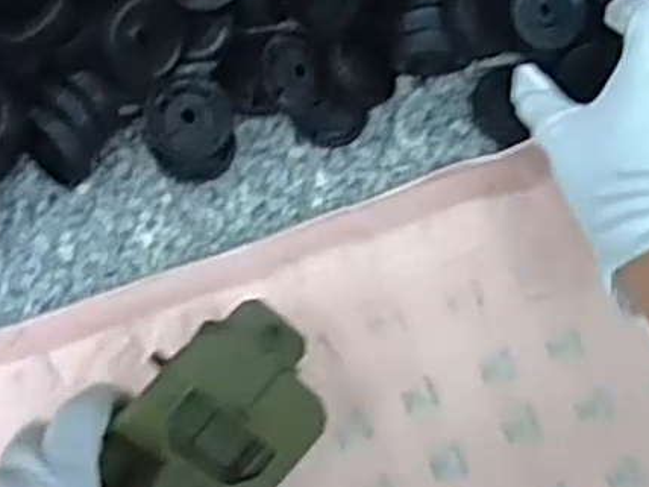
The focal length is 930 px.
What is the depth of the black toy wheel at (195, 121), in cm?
48.9
